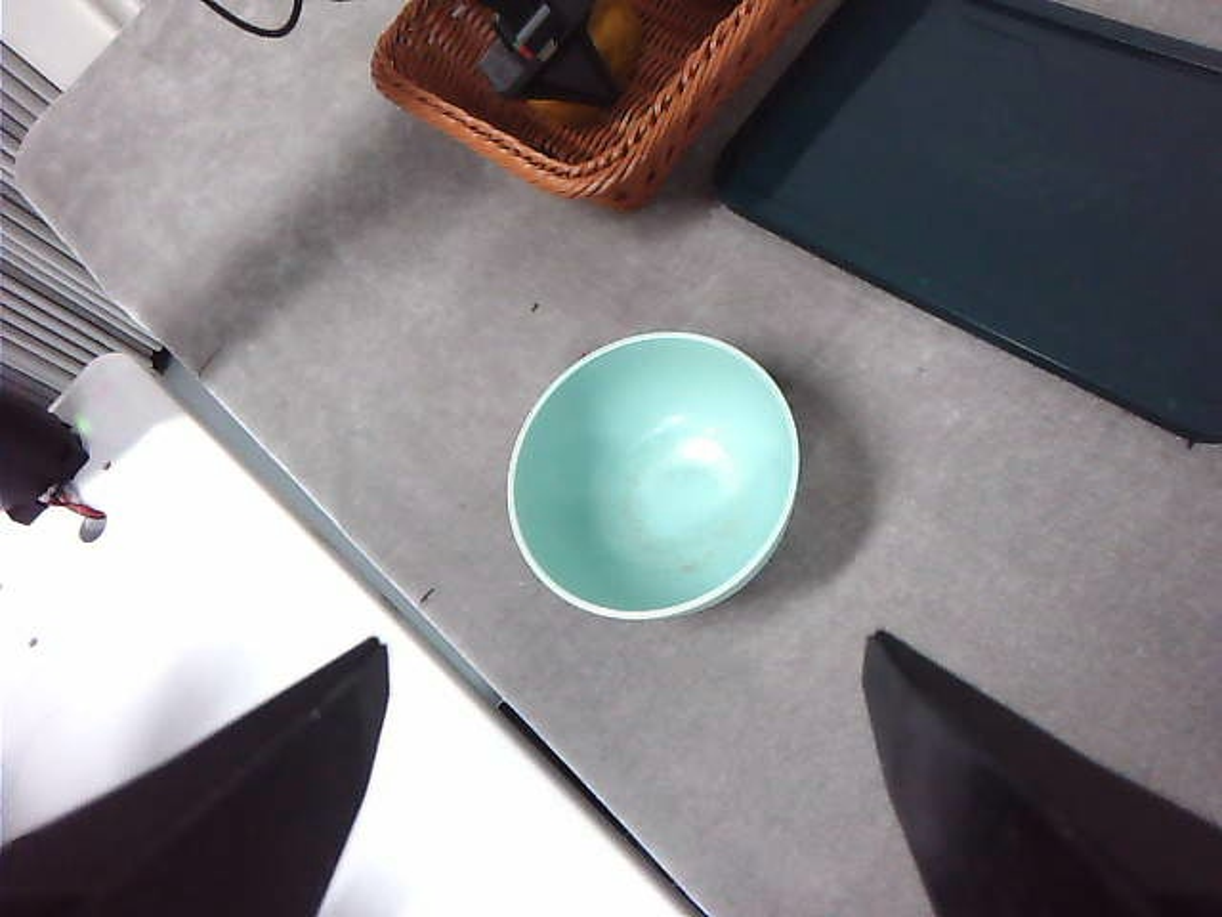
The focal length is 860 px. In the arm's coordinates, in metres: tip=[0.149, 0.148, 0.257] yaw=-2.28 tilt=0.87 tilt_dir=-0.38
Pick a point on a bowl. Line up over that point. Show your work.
Bowl: at (655, 474)
Going straight down, the gripper lands at: (846, 791)
Gap right in the picture ≈ -0.069 m
Gap up in the picture ≈ 0.134 m
Picture right, in the arm's axes = (cos(yaw), sin(yaw)) = (cos(-2.28), sin(-2.28)) = (-0.651, -0.759)
Picture up, in the arm's axes = (-sin(yaw), cos(yaw)) = (0.759, -0.651)
Move = gap right * picture right + gap up * picture up = -0.069 * (-0.651, -0.759) + 0.134 * (0.759, -0.651) = (0.147, -0.035) m
Goal = tip + move = (0.149, 0.148) + (0.147, -0.035) = (0.296, 0.113) m
Distance to move = sqrt(0.147^2 + (-0.035)^2) = 0.151 m
Lined up before moving (within 0.02 m)? 0.151 >= 0.02, so no
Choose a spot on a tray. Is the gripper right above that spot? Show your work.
Tray: at (991, 172)
Going straight down, the gripper lands at: (846, 791)
Gap right in the picture ≈ 0.092 m
Gap up in the picture ≈ 0.260 m
Picture right, in the arm's axes = (cos(yaw), sin(yaw)) = (cos(-2.28), sin(-2.28)) = (-0.651, -0.759)
Picture up, in the arm's axes = (-sin(yaw), cos(yaw)) = (0.759, -0.651)
Move = gap right * picture right + gap up * picture up = 0.092 * (-0.651, -0.759) + 0.260 * (0.759, -0.651) = (0.137, -0.239) m
Goal = tip + move = (0.149, 0.148) + (0.137, -0.239) = (0.286, -0.091) m
Distance to move = sqrt(0.137^2 + (-0.239)^2) = 0.275 m
Lined up (within 0.02 m)? 0.275 >= 0.02, so no
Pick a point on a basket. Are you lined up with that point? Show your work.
Basket: at (646, 157)
Going straight down, the gripper lands at: (846, 791)
Gap right in the picture ≈ -0.054 m
Gap up in the picture ≈ 0.265 m
Picture right, in the arm's axes = (cos(yaw), sin(yaw)) = (cos(-2.28), sin(-2.28)) = (-0.651, -0.759)
Picture up, in the arm's axes = (-sin(yaw), cos(yaw)) = (0.759, -0.651)
Move = gap right * picture right + gap up * picture up = -0.054 * (-0.651, -0.759) + 0.265 * (0.759, -0.651) = (0.236, -0.132) m
Goal = tip + move = (0.149, 0.148) + (0.236, -0.132) = (0.385, 0.016) m
Distance to move = sqrt(0.236^2 + (-0.132)^2) = 0.270 m
Lined up (within 0.02 m)? 0.270 >= 0.02, so no
